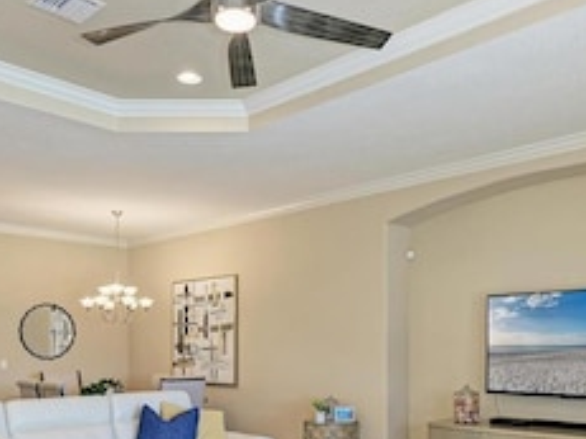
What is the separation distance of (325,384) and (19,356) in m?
4.14

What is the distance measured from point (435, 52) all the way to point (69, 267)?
644cm

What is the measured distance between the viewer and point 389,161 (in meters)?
5.52

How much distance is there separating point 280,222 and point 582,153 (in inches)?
126

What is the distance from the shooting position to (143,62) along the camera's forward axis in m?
4.17

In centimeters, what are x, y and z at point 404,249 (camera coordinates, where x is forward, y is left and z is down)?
(626, -105, 32)

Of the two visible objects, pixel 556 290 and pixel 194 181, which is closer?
pixel 556 290

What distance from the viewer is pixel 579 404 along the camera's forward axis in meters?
4.92

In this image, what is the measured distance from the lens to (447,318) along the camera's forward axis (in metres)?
5.89

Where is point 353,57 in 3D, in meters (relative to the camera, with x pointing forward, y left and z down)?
(4.03, -0.35, -0.87)

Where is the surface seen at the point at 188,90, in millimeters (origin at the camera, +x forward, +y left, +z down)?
(4628, 668, -792)

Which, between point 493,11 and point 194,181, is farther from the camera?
point 194,181

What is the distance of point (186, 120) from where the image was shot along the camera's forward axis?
4894 millimetres

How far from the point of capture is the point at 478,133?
15.9 feet

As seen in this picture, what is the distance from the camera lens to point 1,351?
8.08m

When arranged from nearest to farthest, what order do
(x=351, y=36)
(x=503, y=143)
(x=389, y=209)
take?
(x=351, y=36) → (x=503, y=143) → (x=389, y=209)

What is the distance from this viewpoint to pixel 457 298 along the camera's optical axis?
5851 millimetres

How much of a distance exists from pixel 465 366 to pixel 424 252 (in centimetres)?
113

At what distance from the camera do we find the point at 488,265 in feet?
18.7

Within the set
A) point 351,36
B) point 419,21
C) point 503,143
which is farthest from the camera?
point 503,143

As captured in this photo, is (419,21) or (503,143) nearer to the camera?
(419,21)

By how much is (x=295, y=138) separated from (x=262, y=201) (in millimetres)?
2008

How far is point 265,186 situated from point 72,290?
379 centimetres
